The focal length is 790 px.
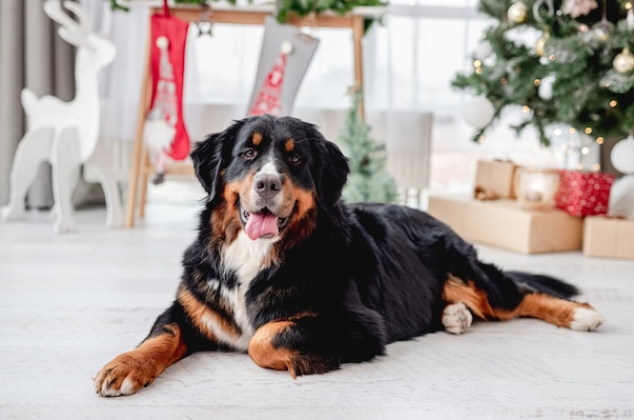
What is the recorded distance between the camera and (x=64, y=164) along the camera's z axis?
4356 millimetres

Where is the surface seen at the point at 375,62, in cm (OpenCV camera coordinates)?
(41, -103, 553)

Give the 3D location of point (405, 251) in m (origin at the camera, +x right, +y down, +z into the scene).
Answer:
(0.30, 0.14, 2.70)

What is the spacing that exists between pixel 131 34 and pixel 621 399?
4.21 metres

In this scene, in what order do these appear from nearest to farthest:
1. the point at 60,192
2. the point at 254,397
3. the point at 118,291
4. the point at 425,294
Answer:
the point at 254,397
the point at 425,294
the point at 118,291
the point at 60,192

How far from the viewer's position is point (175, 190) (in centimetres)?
598

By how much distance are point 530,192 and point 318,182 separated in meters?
2.21

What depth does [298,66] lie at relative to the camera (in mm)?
4543

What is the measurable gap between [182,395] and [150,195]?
405 centimetres

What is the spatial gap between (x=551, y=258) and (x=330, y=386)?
2314mm

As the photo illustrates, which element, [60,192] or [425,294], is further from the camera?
[60,192]

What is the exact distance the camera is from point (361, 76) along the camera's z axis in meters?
4.61

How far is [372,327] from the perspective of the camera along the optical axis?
7.53ft

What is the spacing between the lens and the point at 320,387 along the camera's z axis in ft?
6.86

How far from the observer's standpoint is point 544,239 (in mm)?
4212

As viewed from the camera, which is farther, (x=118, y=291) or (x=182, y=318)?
(x=118, y=291)

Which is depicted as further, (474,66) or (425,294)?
(474,66)

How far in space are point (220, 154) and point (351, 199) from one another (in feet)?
7.29

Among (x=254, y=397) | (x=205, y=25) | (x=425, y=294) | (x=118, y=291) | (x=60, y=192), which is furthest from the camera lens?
(x=205, y=25)

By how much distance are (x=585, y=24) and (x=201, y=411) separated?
11.1 ft

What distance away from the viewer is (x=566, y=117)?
4211 mm

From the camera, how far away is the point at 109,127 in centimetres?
532

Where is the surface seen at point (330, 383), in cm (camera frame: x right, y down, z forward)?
(4, 46, 213)
